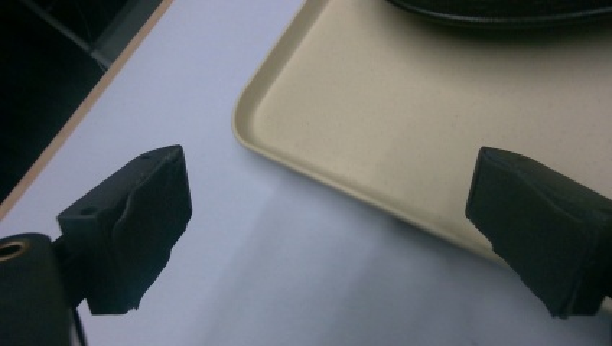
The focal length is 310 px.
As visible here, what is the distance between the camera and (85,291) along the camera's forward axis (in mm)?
67

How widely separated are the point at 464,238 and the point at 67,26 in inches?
66.09

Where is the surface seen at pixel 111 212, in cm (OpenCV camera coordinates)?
(-4.0, 0.8, 6.4)

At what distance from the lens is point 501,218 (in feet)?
0.27

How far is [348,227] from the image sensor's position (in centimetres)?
14.5

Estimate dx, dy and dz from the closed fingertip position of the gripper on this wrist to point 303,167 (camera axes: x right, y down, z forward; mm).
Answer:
(-11, -5, 44)

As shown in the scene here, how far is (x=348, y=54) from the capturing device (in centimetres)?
19.0

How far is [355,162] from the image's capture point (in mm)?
154

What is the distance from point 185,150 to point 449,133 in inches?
6.99

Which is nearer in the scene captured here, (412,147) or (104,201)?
(104,201)

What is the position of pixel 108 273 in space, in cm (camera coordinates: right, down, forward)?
(-4.1, 2.1, 6.5)

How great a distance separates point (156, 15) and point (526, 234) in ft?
1.61

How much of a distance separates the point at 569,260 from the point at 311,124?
133mm

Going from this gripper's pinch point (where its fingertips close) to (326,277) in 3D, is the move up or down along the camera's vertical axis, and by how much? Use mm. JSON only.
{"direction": "down", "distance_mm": 44}

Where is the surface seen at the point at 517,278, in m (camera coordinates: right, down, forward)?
(0.073, 0.036, 0.107)

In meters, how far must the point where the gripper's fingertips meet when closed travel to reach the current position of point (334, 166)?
0.05

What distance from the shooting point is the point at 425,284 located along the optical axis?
120mm

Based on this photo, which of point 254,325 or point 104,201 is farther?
point 254,325

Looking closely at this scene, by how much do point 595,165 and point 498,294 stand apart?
57 millimetres

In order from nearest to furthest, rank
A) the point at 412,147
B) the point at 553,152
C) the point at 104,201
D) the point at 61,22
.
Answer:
the point at 104,201, the point at 553,152, the point at 412,147, the point at 61,22

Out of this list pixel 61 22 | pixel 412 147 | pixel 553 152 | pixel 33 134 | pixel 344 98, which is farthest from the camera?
pixel 33 134

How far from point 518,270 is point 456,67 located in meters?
0.11

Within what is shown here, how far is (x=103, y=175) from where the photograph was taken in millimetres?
270

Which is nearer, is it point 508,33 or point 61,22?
point 508,33

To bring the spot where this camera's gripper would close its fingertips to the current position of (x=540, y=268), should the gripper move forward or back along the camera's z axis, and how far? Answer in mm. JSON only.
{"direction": "back", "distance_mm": 41}

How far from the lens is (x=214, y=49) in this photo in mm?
277

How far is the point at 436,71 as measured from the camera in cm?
15.5
